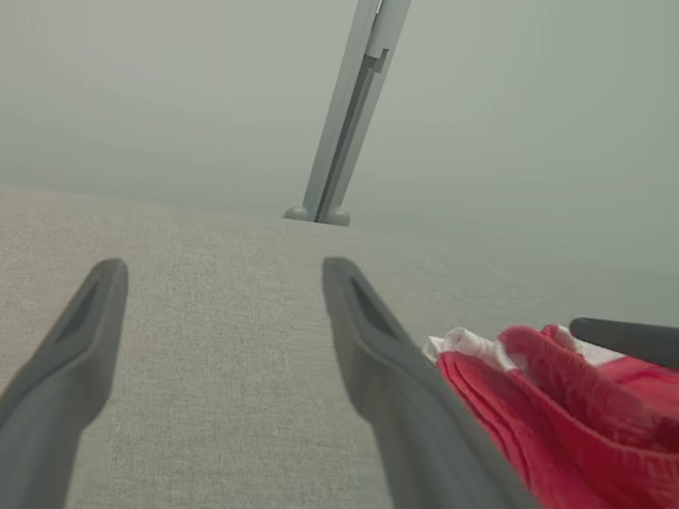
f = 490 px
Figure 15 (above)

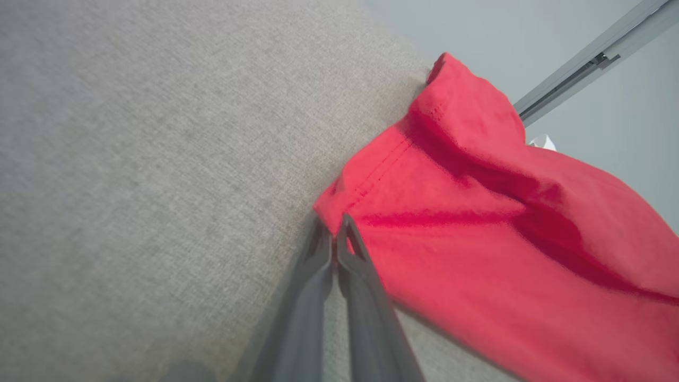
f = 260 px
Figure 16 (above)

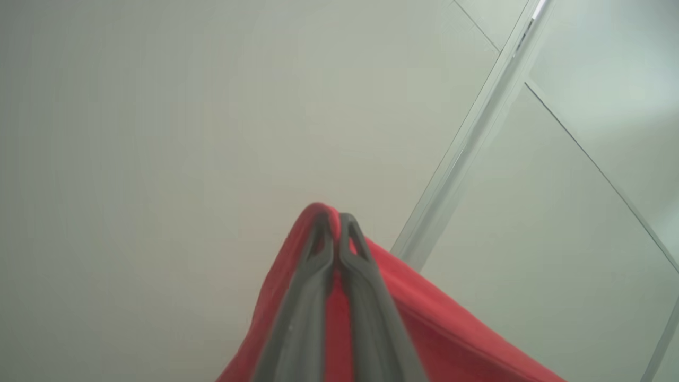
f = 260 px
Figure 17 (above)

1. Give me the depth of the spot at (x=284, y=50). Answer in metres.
0.352 meters
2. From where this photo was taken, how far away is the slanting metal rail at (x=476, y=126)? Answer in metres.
0.482 meters
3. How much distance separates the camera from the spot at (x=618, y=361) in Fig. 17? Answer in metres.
0.733 meters
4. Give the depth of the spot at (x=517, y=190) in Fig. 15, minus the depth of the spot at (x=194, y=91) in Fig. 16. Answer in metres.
0.804 meters
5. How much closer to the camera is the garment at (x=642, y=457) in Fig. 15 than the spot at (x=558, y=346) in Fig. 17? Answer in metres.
0.362 meters
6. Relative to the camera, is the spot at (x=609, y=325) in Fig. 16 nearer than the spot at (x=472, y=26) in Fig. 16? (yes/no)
Yes
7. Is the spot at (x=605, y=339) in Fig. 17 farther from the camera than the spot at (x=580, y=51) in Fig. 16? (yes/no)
Yes
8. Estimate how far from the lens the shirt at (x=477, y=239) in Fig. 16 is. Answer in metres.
0.150 meters
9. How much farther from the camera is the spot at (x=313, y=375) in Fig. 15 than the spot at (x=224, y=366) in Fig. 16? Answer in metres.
0.213 meters
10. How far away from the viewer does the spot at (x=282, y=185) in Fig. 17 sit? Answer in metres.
0.373 meters
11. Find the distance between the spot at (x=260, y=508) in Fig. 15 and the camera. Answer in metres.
0.216 meters
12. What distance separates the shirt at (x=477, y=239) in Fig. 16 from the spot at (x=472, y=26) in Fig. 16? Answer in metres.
0.586 meters
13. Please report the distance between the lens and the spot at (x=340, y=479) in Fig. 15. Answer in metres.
0.241 meters
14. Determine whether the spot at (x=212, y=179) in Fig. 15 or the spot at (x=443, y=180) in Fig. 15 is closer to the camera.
The spot at (x=212, y=179) in Fig. 15
